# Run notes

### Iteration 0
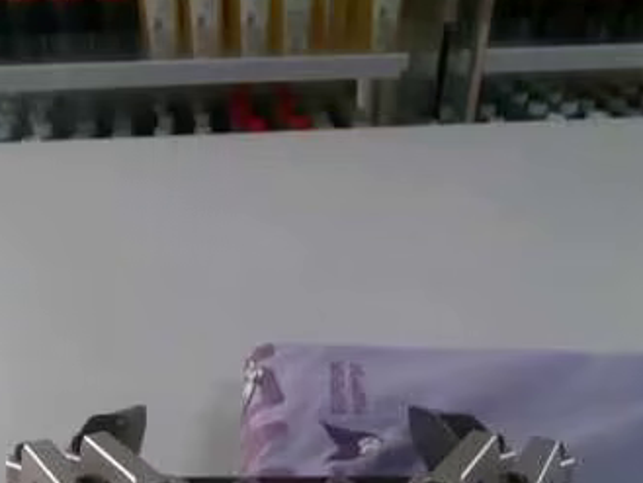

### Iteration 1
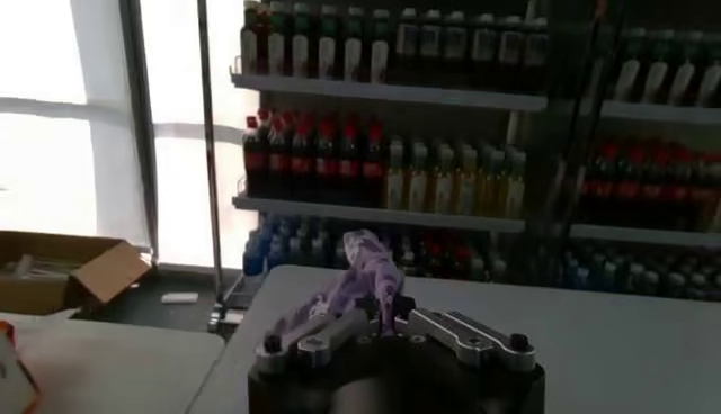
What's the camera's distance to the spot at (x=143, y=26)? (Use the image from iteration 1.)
158.4 cm
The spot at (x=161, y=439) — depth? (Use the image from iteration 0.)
26.1 cm
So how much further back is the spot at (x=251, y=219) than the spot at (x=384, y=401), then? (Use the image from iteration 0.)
15.3 cm
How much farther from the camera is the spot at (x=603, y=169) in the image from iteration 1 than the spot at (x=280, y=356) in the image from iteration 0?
79.7 cm
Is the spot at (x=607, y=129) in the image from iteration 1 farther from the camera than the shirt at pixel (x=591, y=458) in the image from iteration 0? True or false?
True
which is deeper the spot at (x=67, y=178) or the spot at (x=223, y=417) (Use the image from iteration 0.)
The spot at (x=67, y=178)
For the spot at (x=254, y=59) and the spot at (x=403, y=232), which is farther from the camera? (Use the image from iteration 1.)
The spot at (x=403, y=232)
